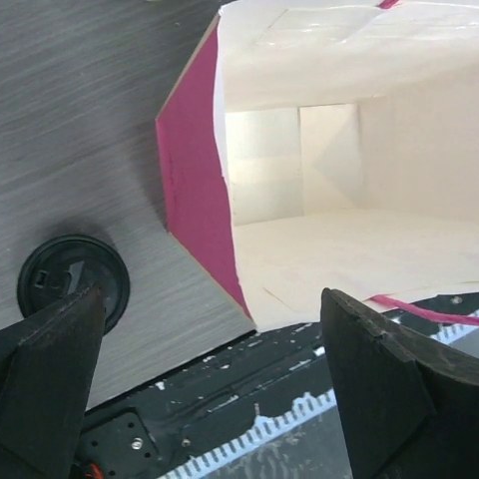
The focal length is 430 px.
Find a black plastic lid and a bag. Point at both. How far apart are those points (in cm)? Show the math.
Black plastic lid: at (76, 261), depth ≈ 36.9 cm
Bag: at (399, 139), depth ≈ 38.5 cm
Offset across the image ≈ 30.4 cm
Depth offset = 38.5 - 36.9 = 1.6 cm
Straight-line distance = √(offset across the image² + depth offset²) = √(30.4² + 1.6²) = 30.4 cm
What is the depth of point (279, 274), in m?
0.24
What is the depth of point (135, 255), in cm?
41.7
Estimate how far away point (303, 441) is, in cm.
49.7
